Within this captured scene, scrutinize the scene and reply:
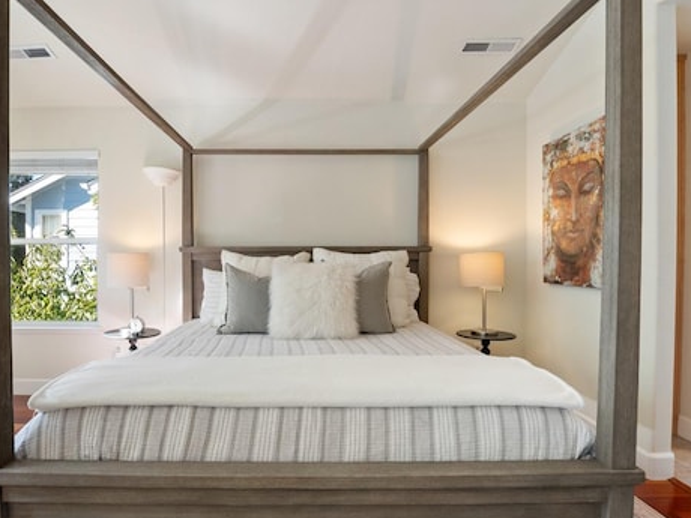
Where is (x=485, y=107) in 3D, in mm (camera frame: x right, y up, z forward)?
(1080, 1187, 3755)

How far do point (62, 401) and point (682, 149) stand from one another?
3380 millimetres

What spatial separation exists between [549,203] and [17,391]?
421 centimetres

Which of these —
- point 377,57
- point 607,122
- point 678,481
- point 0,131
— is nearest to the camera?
point 0,131

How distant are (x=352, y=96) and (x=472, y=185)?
115cm

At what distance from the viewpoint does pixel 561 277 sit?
333 cm

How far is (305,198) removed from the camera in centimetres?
356

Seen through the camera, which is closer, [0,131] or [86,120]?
[0,131]

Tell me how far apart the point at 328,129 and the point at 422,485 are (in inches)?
112

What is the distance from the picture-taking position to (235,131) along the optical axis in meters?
3.52

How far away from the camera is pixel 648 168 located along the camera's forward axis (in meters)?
2.49

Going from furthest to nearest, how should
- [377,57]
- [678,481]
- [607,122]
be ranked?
1. [377,57]
2. [678,481]
3. [607,122]

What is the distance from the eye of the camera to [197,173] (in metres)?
3.46

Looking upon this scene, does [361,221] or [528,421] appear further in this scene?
[361,221]

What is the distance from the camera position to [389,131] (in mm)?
3664

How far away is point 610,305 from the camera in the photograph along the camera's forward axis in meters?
1.27

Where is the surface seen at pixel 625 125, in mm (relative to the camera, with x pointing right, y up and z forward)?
(688, 333, 1234)

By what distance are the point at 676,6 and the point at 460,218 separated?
5.66 ft

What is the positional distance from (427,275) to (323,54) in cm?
173

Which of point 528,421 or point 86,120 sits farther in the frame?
point 86,120

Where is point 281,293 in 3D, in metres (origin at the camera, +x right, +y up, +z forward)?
(-0.36, -0.19, 2.54)

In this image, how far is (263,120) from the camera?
11.6 feet

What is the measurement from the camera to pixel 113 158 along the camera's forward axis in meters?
3.47
